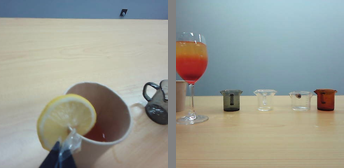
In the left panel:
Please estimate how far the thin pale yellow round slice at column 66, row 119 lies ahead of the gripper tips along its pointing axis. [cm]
About 4.0cm.
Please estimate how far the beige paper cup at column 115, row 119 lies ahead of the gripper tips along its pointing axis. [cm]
About 7.4cm.
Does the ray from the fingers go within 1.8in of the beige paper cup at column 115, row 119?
No.
